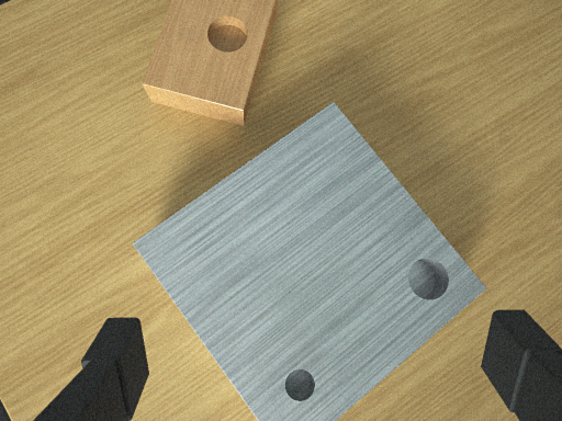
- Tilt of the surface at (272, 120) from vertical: 90°
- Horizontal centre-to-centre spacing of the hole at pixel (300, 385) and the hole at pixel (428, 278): 4 in
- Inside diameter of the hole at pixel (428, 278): 1 in
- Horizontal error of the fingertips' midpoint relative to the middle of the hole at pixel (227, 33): 7 in
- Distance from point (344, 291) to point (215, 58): 7 in
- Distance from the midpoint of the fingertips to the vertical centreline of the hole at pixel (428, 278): 4 in
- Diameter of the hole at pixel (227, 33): 1 in
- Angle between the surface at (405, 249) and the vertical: 90°
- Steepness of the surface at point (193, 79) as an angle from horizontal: 0°
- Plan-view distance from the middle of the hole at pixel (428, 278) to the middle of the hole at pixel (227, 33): 8 in
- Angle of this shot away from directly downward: 11°
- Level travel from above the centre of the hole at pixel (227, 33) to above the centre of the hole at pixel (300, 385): 9 in
